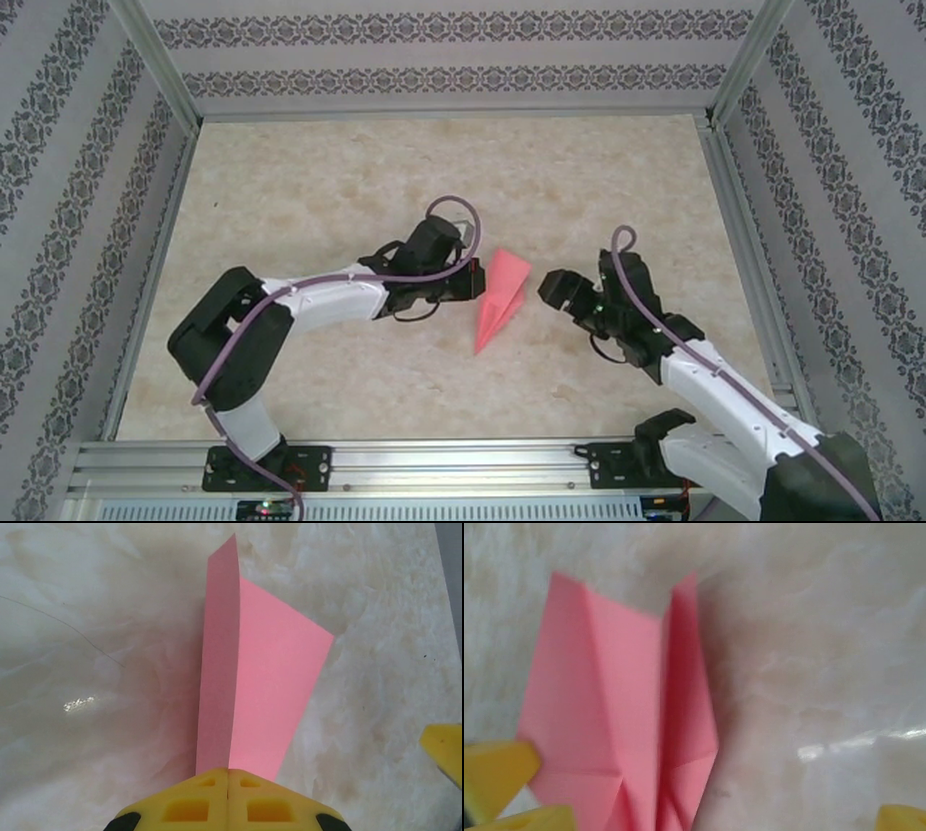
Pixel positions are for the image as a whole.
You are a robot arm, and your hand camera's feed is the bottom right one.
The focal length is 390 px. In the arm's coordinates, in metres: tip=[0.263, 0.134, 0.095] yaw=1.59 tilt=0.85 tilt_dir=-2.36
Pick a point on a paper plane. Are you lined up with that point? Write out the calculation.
Paper plane: at (619, 751)
Where the gripper would land if it went straight down: (855, 781)
Offset right in the picture ≈ -0.091 m
Offset up in the picture ≈ 0.012 m
Picture right, in the arm's axes = (cos(yaw), sin(yaw)) = (cos(1.59), sin(1.59)) = (-0.019, 1.000)
Picture up, in the arm's axes = (-sin(yaw), cos(yaw)) = (-1.000, -0.019)
Move = offset right · picture right + offset up · picture up = -0.091 · (-0.019, 1.000) + 0.012 · (-1.000, -0.019) = (-0.010, -0.091) m
Goal = tip + move = (0.263, 0.134) + (-0.010, -0.091) = (0.253, 0.043) m
Length of the move = √((-0.010)² + (-0.091)²) = 0.092 m
Lined up (within 0.02 m)? 0.092 ≥ 0.02, so no
